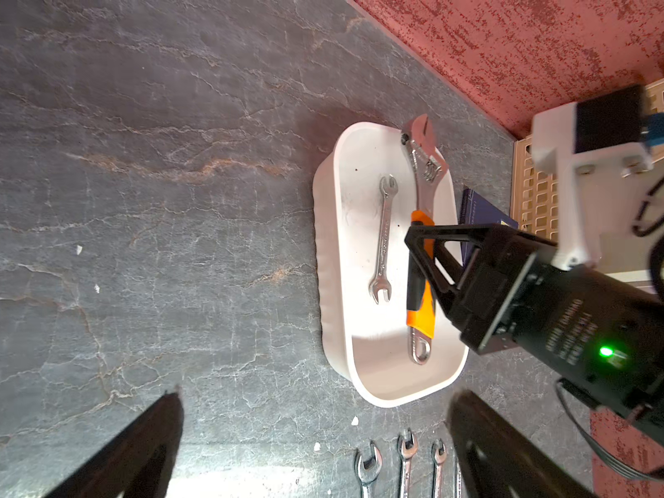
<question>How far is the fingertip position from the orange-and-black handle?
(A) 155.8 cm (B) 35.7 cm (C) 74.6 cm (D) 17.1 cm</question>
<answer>D</answer>
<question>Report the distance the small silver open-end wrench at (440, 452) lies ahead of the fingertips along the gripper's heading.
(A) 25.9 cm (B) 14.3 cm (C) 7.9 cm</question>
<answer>B</answer>
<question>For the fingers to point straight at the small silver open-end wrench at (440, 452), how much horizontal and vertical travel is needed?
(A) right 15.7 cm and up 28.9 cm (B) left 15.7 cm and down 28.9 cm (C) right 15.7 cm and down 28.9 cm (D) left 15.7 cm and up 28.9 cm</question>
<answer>C</answer>
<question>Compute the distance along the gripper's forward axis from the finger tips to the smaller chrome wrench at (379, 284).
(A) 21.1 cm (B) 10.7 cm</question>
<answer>A</answer>
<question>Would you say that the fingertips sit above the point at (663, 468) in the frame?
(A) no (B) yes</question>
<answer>B</answer>
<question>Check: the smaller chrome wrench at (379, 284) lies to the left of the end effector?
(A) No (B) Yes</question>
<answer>A</answer>
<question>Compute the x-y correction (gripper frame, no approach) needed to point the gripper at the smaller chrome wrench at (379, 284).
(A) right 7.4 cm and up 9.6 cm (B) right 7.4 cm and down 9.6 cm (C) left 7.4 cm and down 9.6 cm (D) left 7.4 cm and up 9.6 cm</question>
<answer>B</answer>
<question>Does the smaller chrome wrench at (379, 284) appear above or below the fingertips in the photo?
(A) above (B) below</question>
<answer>A</answer>
